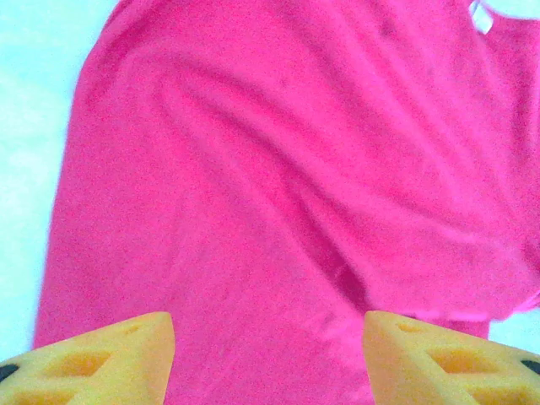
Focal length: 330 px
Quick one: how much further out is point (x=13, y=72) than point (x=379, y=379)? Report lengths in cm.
9.6
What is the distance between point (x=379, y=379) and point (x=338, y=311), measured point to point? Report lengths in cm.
18.7
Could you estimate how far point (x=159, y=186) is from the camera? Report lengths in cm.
20.8
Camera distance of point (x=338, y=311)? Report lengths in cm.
26.2
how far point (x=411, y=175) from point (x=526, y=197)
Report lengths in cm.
17.5
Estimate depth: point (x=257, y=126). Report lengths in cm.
23.5
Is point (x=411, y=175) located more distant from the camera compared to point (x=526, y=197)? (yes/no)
No.
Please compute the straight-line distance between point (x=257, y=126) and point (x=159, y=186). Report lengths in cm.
8.0
